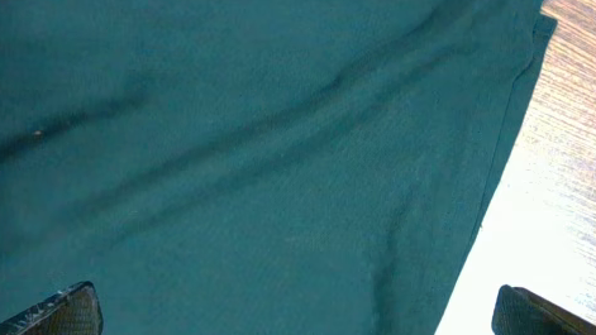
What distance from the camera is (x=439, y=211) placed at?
0.265 m

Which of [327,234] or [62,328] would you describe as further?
[327,234]

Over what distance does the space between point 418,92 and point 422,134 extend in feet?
0.088

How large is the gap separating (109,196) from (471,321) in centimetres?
24.8

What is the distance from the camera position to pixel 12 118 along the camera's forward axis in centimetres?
25.3

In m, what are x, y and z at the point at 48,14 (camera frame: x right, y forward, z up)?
(-0.153, 0.250, 0.094)

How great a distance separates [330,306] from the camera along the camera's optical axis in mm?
267

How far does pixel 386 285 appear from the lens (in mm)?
268

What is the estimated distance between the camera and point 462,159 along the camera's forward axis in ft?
0.865

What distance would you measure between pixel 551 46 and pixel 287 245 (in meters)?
0.215

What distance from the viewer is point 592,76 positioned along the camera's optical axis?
26.3 cm

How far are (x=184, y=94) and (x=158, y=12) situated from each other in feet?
0.174

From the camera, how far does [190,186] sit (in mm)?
260

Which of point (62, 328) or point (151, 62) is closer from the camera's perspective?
point (62, 328)

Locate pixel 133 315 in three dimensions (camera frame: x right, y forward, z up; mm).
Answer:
(-104, 264, -94)

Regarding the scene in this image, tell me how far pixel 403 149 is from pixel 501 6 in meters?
0.112

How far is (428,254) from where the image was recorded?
267 mm

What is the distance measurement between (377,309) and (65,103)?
0.777ft

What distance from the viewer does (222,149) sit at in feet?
0.850

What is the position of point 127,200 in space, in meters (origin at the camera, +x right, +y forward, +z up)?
(-0.107, 0.259, -0.020)
